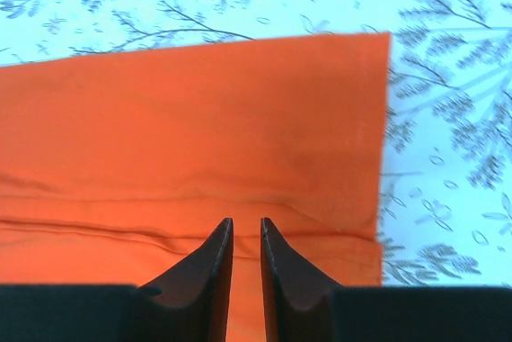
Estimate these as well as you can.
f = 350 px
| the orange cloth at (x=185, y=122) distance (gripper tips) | 98 millimetres |
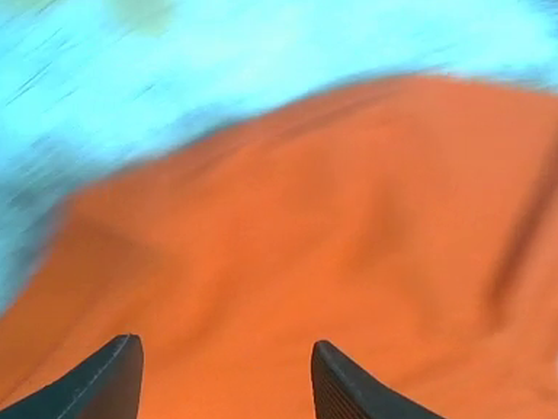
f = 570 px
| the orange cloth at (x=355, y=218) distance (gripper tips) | 119 millimetres |
